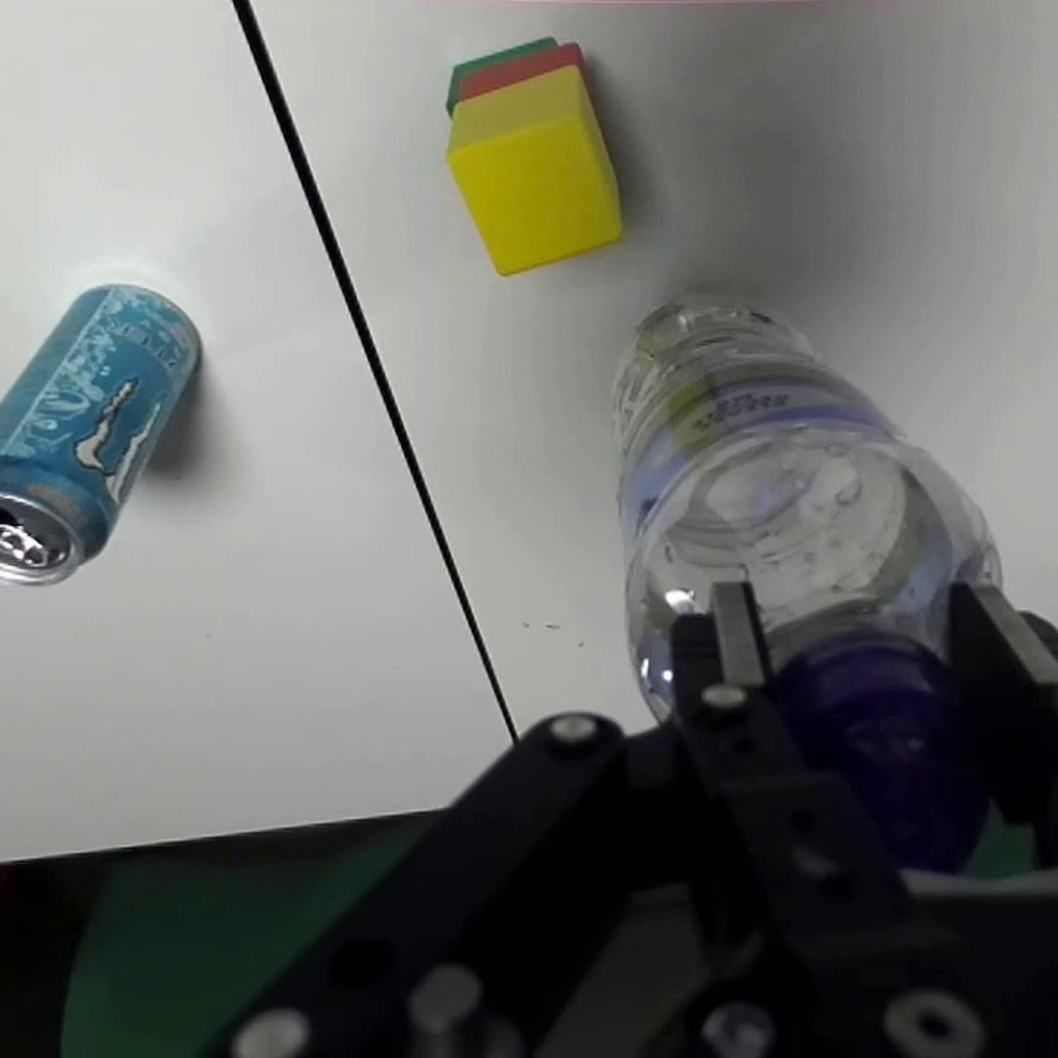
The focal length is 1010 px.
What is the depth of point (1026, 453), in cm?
65.0
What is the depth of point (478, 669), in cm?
75.9
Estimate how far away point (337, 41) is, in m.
0.454
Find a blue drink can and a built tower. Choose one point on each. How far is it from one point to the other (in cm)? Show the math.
Blue drink can: pixel (78, 419), depth ≈ 44.5 cm
Built tower: pixel (537, 182), depth ≈ 35.2 cm
Offset across the image ≈ 22.6 cm
Depth offset = 44.5 - 35.2 = 9.3 cm
Total distance = √(offset across the image² + depth offset²) = √(22.6² + 9.3²) = 24.4 cm
